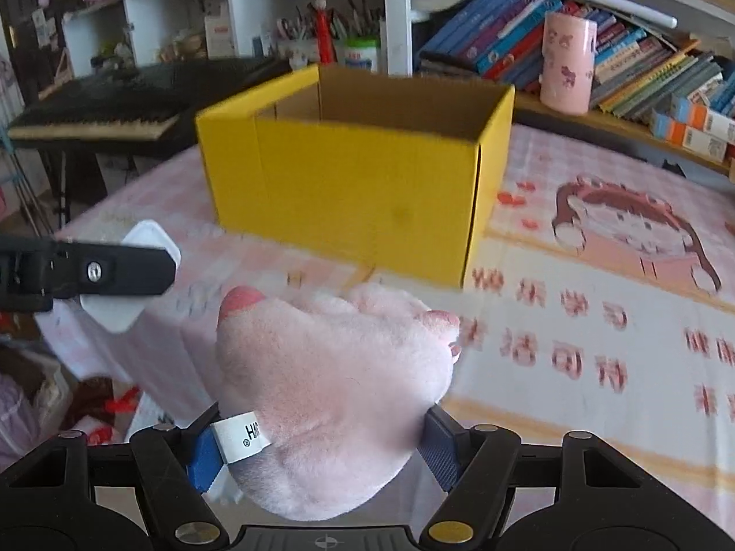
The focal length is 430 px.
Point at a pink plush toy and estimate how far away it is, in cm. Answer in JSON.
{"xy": [340, 380], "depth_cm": 11.4}
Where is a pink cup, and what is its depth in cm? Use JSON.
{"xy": [568, 47], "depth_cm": 48.9}
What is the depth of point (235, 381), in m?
0.112
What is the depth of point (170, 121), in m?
0.675
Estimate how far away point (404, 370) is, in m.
0.118
